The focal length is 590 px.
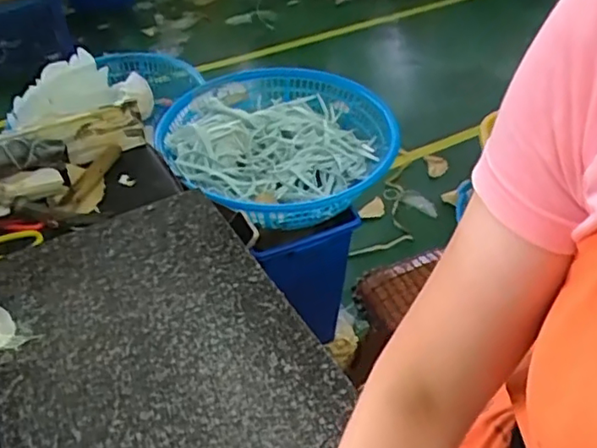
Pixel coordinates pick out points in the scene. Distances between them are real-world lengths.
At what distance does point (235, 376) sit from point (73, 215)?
36.2cm

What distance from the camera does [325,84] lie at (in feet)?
4.353

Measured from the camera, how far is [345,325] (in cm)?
154.3

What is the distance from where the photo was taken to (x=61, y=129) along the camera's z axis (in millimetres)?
903

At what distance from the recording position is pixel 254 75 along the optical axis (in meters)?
1.391

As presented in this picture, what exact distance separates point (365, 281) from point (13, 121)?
3.509 ft

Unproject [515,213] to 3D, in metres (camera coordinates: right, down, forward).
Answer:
(0.107, -0.005, 0.290)

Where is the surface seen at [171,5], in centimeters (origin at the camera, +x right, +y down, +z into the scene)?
(-51.9, -89.2, 240.5)

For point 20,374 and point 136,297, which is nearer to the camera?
point 20,374

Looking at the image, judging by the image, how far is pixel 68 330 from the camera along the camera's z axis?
2.335 feet

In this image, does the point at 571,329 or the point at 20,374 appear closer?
the point at 571,329

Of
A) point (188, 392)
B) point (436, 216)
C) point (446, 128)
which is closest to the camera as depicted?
point (188, 392)

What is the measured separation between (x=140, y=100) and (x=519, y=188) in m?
1.440

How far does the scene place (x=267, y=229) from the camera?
1.215 m

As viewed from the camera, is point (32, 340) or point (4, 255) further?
point (4, 255)

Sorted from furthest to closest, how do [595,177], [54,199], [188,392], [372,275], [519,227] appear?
1. [372,275]
2. [54,199]
3. [188,392]
4. [519,227]
5. [595,177]

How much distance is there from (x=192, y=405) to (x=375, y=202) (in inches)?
50.00

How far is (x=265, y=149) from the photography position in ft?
4.214

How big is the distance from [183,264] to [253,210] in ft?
1.076

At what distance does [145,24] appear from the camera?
2.324 metres

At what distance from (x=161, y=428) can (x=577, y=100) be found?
529mm

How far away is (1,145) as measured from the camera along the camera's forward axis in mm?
841

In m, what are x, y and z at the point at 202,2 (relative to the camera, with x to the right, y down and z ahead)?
(-0.357, -0.825, 2.191)
